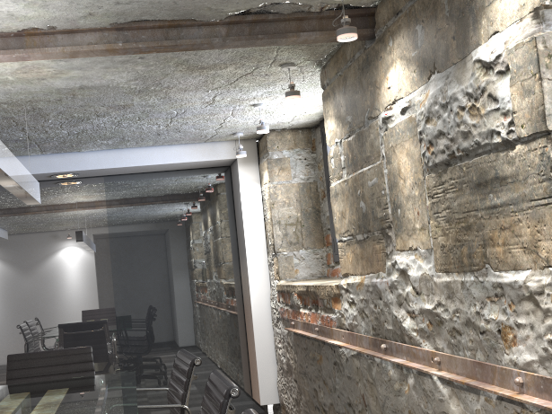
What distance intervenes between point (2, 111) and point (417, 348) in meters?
2.59

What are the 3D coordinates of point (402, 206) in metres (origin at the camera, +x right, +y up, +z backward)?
(0.47, 0.00, -3.01)

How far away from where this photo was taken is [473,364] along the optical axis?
2424 millimetres

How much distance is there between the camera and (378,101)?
318 centimetres

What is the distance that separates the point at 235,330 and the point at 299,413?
1152 millimetres

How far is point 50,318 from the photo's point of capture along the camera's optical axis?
5945mm

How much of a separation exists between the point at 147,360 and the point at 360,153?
3212mm

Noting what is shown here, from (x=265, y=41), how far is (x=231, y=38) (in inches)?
5.6

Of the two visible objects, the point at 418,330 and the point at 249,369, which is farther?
the point at 249,369

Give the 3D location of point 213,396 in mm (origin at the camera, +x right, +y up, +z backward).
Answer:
(-206, -622, -2590)

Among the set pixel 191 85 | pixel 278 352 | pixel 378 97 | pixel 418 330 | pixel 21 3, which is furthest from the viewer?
pixel 278 352

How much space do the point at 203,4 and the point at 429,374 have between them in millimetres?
1552

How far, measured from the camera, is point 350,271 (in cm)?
377

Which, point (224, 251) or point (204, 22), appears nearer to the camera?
point (204, 22)

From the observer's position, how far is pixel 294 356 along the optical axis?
5.10 m

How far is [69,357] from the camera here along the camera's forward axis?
437 cm

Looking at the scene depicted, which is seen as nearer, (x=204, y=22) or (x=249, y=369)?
(x=204, y=22)

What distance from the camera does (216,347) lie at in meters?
6.13

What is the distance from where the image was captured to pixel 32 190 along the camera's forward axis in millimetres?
3774

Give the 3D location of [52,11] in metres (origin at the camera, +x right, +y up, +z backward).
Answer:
(-0.79, 0.69, -2.76)

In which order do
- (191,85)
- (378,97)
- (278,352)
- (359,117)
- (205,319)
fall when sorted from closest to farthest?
1. (378,97)
2. (359,117)
3. (191,85)
4. (278,352)
5. (205,319)

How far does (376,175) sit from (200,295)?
3153 mm

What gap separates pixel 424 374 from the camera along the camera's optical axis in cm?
291
